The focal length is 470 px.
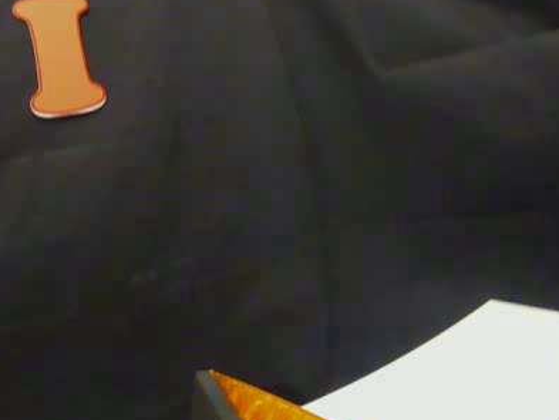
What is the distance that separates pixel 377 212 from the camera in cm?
116.6

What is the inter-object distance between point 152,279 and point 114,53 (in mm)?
620

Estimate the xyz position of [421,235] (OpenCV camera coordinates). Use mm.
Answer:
(361, 70, 1121)

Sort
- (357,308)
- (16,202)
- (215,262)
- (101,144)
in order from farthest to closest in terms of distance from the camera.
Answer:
(357,308), (215,262), (101,144), (16,202)

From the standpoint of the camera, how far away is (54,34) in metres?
0.908

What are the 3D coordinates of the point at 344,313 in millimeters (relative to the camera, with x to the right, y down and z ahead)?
(198, 318, 1266)

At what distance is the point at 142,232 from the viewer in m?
1.029

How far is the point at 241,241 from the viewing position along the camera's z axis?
115.1 cm

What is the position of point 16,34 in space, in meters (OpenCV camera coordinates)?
(-0.557, -0.465, 0.857)

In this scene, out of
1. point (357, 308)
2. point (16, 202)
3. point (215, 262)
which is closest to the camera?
point (16, 202)

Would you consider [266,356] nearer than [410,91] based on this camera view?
No

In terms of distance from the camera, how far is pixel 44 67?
897 mm

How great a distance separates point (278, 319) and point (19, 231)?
0.705 meters

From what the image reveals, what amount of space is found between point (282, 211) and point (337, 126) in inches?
11.11

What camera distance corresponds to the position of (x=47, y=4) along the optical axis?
0.895 m

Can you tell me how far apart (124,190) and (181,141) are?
0.193 m

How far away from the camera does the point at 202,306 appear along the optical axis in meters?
1.116

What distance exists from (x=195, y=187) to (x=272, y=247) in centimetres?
26.5

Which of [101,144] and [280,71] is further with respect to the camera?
[280,71]

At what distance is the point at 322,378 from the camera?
4.274 ft

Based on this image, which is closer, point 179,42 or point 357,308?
point 179,42

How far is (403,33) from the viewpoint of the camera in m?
1.014

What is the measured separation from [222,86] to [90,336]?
76.2 centimetres
